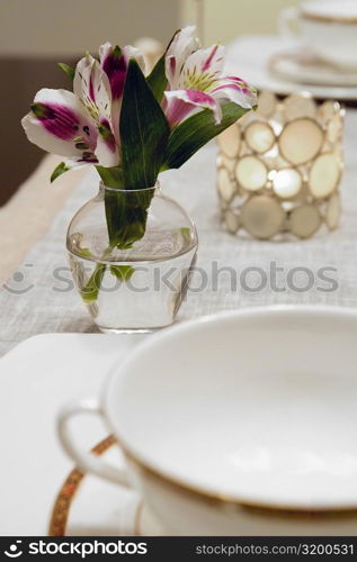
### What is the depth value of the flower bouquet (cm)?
~68.5 cm.

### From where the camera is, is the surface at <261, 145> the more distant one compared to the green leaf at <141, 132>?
Yes.

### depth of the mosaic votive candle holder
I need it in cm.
~87.3 cm.

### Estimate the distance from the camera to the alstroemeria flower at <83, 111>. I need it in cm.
~67.9 cm.

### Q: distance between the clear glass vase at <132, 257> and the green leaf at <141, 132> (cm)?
~7.4 cm.

